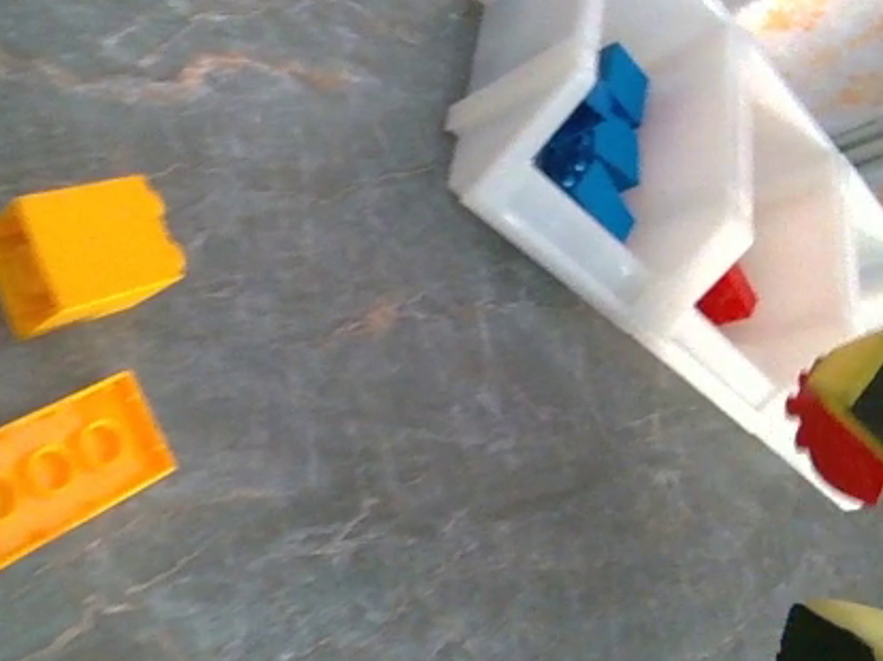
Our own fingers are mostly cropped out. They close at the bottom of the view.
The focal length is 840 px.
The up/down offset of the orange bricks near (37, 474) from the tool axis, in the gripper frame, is 56 mm down.
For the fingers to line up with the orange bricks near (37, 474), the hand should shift 85 mm to the left.
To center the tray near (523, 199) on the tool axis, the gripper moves 65 mm to the right and 28 mm down.
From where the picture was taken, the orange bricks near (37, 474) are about 219 mm away.
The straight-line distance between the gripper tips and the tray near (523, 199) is 277 mm.
